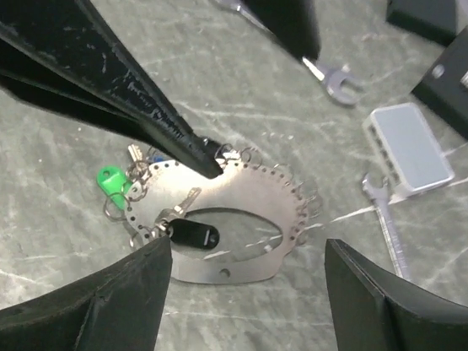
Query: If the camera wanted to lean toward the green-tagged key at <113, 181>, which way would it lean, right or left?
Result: left
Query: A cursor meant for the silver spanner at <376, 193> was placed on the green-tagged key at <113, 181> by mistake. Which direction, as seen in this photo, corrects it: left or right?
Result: right
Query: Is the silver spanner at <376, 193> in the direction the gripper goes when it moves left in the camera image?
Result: no
